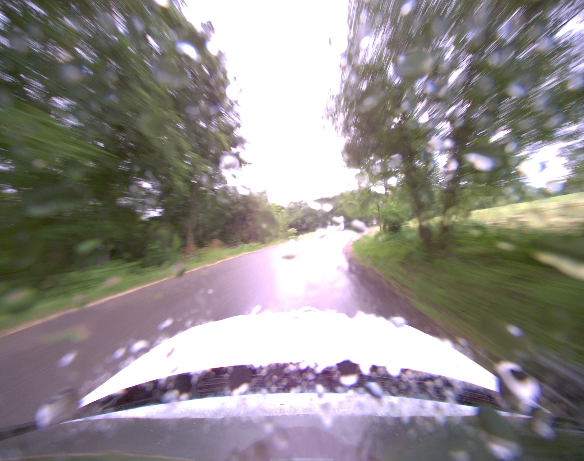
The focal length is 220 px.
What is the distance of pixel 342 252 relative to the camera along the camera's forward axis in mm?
13828

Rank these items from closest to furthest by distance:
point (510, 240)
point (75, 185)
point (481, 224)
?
point (510, 240)
point (75, 185)
point (481, 224)

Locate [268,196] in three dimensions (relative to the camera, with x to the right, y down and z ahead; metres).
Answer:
(-4.25, -4.99, 33.65)

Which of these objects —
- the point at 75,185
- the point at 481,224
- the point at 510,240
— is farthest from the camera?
the point at 481,224

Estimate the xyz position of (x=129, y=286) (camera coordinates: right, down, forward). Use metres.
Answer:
(-4.58, 1.55, 5.99)

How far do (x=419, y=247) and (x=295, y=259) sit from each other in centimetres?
551

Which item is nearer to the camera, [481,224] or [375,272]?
[375,272]

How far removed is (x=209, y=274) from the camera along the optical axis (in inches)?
291

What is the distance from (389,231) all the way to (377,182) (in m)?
4.74

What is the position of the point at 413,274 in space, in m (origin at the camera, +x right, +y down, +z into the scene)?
(3.74, 1.42, 6.94)

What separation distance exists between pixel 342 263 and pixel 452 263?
443cm

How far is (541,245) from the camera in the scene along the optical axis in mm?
6385

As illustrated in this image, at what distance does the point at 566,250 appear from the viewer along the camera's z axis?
519 centimetres

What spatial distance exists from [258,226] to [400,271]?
2086 centimetres

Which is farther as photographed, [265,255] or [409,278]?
[265,255]

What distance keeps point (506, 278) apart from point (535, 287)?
0.95 m

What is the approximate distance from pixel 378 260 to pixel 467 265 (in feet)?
14.2

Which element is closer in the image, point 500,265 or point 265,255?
point 500,265

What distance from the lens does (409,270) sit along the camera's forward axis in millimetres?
7366

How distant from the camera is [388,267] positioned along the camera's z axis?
8.56 m

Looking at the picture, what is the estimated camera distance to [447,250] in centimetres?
812

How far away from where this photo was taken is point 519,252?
5836 millimetres

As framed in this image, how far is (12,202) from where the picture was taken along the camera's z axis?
684cm
